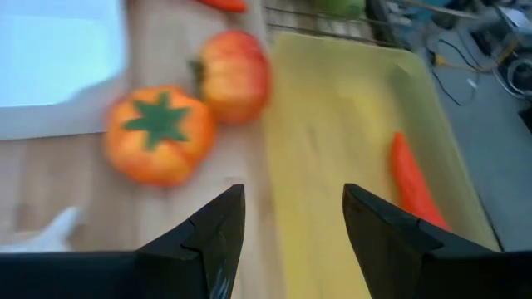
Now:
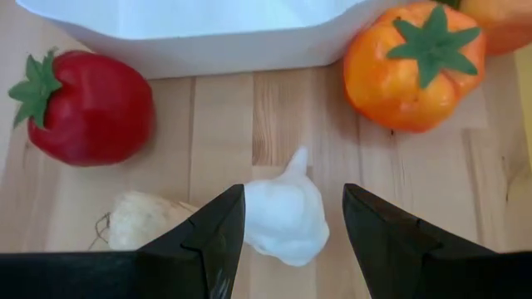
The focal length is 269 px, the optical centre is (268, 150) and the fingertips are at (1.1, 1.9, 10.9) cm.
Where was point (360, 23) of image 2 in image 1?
[110, 101]
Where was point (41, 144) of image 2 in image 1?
out of view
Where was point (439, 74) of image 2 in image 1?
[162, 141]
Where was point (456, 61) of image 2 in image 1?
[171, 131]
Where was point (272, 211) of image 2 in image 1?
out of view
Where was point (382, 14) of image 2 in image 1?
[128, 94]
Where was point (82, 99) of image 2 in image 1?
out of view
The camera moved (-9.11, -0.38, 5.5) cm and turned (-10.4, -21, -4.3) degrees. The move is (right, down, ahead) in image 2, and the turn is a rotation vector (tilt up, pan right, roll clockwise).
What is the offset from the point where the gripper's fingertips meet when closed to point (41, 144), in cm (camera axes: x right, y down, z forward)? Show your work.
Same point in image 1: out of view, so can't triangulate
Estimated depth ≈ 13.8 cm
Right of the camera ≈ -11.8 cm
Down from the camera ≈ -0.4 cm
Offset = (right, down, depth) − fingertips = (-11.8, -0.4, 13.8) − (1.1, 1.9, 10.9) = (-12.9, -2.3, 2.9) cm
Would the fingertips close on that exact spot? no
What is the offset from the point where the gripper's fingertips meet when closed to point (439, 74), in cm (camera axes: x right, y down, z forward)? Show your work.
Same point in image 1: (162, 141)
Lens distortion: small
Without the rotation = (162, 141) rotated by (10.4, 21, 4.3) degrees = (267, 89)
Shift in x = 267 − 439 = -172 px
Pixels from centre = 267 − 268 = -1 px
Depth = (focal length × move right − pixels from centre × move ahead) ÷ shift = (269 × (-9.11) − (-1) × 5.5) ÷ (-172) = (-2450.59 − (-5.5)) ÷ (-172) = -2445.09 ÷ (-172) = 14.2 cm
Right of the camera = (x − centre x) × depth ÷ focal length = (439 − 268) × 14.2 ÷ 269 = 9.0 cm
Down from the camera = (y − centre y) × depth ÷ focal length = (74 − 150) × 14.2 ÷ 269 = -4.0 cm
Offset = (right, down, depth) − fingertips = (9.0, -4.0, 14.2) − (1.1, 1.9, 10.9) = (7.9, -5.9, 3.3) cm
Would the fingertips close on that exact spot? no
